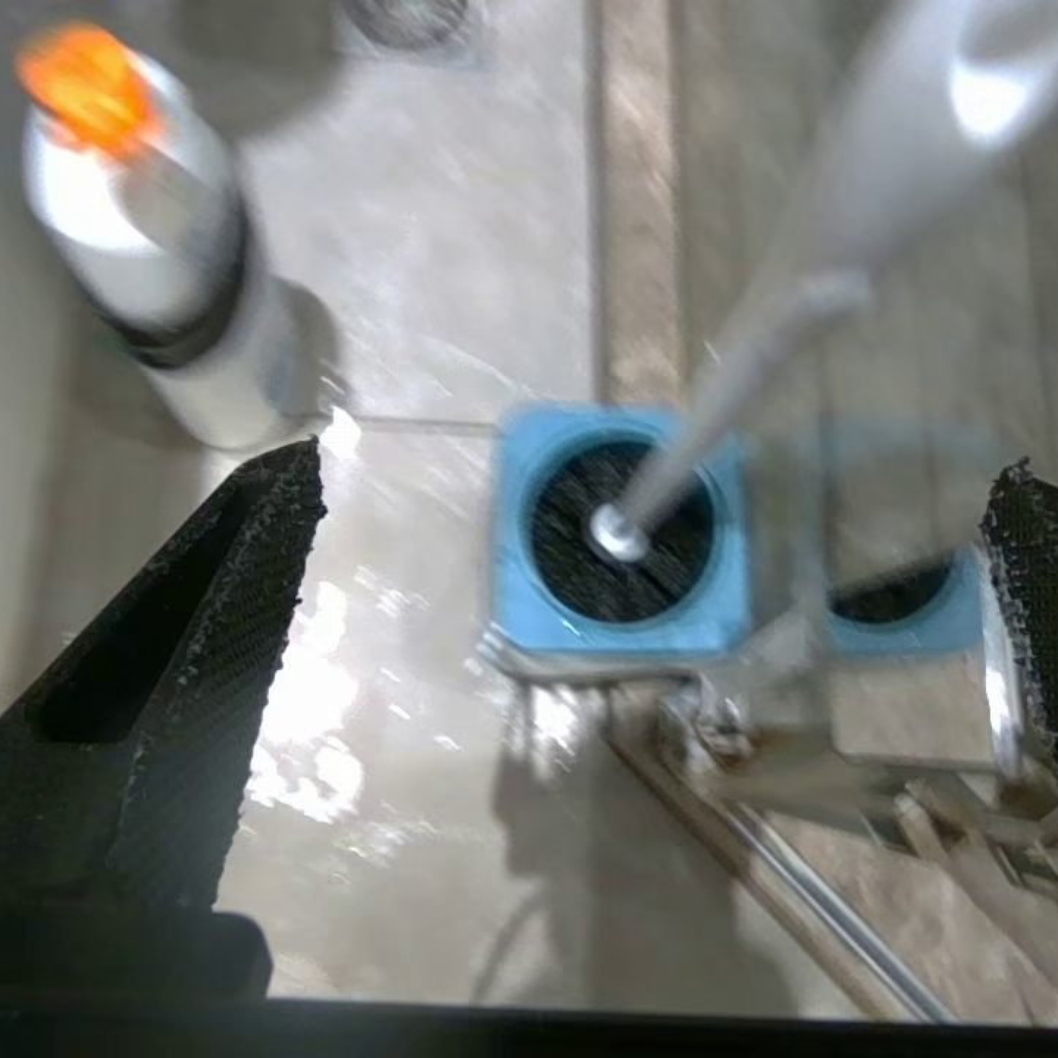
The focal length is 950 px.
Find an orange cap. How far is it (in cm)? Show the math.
Location: (83, 78)
Edge pixels: (52, 116), (133, 60)
Apparent size = sqrt((133 - 52)^2 + (116 - 60)^2) = 98 px
Actual size: about 3.1 cm
Distance = focal length * actual size / apparent size = 950 * 3.1 / 98 = 30.1 cm
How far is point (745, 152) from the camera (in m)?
0.59
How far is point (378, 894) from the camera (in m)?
0.51
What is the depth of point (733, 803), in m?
0.49
